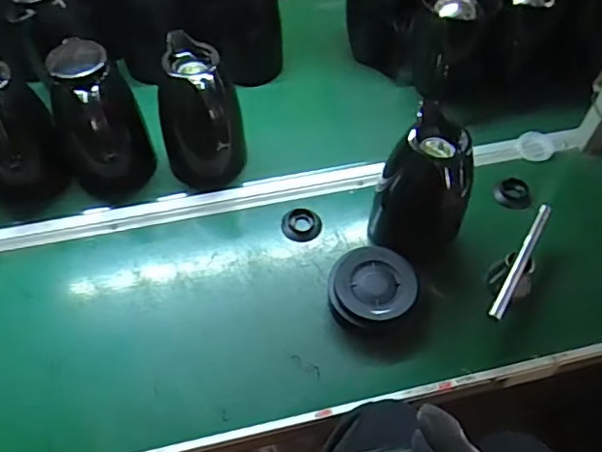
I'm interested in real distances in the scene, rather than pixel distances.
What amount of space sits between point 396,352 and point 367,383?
5.8 centimetres

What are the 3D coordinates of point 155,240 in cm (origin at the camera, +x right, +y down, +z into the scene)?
(-21.9, 2.1, 82.9)

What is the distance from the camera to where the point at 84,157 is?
0.82 metres

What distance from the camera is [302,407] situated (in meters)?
0.70

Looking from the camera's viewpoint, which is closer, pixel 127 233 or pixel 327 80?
pixel 127 233

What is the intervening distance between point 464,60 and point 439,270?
38.8 centimetres

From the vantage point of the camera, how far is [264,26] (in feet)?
3.05

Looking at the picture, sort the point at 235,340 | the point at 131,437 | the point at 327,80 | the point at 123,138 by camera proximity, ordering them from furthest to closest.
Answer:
the point at 327,80, the point at 123,138, the point at 235,340, the point at 131,437

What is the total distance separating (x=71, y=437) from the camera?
663 mm

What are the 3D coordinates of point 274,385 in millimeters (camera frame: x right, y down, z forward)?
(-34, 206, 707)

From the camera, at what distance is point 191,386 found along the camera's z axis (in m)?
0.70

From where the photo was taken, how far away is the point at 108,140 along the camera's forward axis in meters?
0.75

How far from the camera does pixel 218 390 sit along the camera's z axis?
701 millimetres

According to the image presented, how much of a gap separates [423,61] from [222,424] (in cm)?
66.4

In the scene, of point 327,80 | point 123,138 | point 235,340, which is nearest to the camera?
point 235,340

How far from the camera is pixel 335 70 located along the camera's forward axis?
41.02 inches

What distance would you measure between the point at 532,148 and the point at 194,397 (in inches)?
26.42

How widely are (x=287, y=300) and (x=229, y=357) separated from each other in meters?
0.11

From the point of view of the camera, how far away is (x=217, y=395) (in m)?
0.70

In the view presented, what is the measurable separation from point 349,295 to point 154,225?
0.32 meters

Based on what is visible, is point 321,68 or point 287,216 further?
point 321,68

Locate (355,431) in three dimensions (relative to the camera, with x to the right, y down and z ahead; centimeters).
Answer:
(6.5, 24.3, 65.0)

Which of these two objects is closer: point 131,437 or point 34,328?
point 131,437
